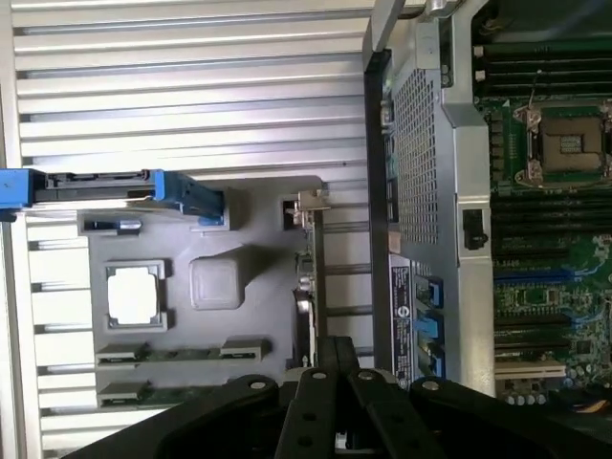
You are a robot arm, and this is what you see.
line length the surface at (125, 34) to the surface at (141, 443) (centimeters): 39
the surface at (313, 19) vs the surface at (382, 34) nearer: surface at (382, 34)
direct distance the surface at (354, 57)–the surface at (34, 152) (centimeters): 32
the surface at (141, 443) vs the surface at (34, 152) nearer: surface at (141, 443)
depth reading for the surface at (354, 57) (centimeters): 35
